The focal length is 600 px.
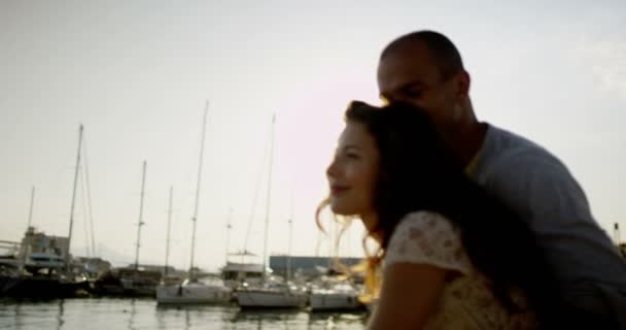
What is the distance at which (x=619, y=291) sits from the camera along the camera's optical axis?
6.72 ft

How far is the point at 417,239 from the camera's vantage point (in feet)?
5.66

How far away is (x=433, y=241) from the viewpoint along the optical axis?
1.72m

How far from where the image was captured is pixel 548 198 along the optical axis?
2.11 m

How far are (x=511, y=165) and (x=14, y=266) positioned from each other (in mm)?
67701

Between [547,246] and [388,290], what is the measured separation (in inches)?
27.5

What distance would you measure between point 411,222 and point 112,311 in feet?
148

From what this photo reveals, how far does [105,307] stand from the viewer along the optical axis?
46.0m

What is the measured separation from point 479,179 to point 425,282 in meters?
0.73

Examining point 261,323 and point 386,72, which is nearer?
point 386,72

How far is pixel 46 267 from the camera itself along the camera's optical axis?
62.7 meters

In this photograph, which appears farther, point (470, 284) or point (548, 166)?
point (548, 166)

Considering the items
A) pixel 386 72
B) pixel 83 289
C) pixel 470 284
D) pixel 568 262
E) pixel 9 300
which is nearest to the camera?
pixel 470 284

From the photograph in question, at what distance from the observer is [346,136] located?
2078 millimetres

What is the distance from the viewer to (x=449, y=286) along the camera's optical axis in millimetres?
1763

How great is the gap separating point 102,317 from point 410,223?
40798mm

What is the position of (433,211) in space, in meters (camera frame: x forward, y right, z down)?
(1.80, 0.36, 0.14)

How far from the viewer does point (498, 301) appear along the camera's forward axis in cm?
181

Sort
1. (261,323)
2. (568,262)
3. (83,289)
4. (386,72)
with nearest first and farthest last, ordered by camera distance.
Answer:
1. (568,262)
2. (386,72)
3. (261,323)
4. (83,289)

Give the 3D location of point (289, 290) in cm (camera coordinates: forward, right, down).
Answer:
(4928, -191, 1030)

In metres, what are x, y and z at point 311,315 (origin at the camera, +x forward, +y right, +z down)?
(46.25, -0.12, 11.58)

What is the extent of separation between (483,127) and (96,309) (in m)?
45.8

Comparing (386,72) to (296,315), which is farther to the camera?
(296,315)
